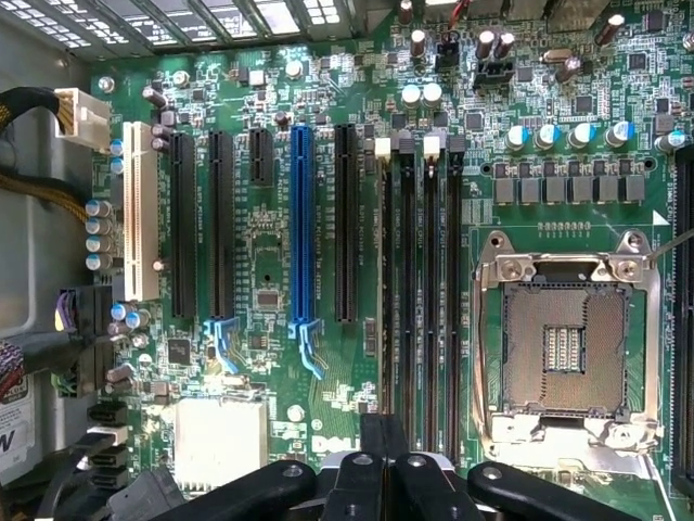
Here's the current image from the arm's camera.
pixel (464, 278) compared to pixel (120, 352), nearer: Pixel (464, 278).
pixel (277, 269) distance from viewpoint: 20.8 cm.
depth to pixel (384, 145): 18.0 cm.
measured depth of pixel (217, 304): 20.5 cm.
pixel (384, 145) distance from pixel (217, 304): 10.7 cm.
pixel (605, 496) distance from viewpoint: 18.6 cm.
